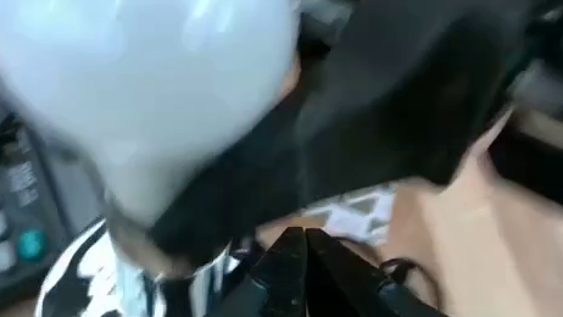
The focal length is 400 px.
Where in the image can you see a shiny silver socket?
(94, 283)

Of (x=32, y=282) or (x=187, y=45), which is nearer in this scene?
(x=187, y=45)

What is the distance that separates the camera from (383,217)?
0.849 feet

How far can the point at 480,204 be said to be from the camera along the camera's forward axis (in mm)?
285

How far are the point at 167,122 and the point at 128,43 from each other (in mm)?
14

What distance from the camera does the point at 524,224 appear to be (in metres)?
0.28

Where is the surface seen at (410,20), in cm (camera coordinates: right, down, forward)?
(2.5, -2.7, 7.9)

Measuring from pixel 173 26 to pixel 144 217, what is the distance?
40 millimetres

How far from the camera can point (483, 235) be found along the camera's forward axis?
0.27 metres

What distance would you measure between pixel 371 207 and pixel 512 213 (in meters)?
0.10

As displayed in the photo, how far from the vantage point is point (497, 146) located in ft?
0.38

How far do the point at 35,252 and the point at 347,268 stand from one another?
0.17m

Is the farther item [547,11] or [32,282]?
[32,282]

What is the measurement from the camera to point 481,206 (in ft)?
0.93

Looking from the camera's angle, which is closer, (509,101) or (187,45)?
(187,45)

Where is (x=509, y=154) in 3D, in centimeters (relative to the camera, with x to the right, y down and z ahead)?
(6.3, -0.1, 11.3)

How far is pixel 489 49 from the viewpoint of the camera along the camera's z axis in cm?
7.5

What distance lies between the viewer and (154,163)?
0.07 m
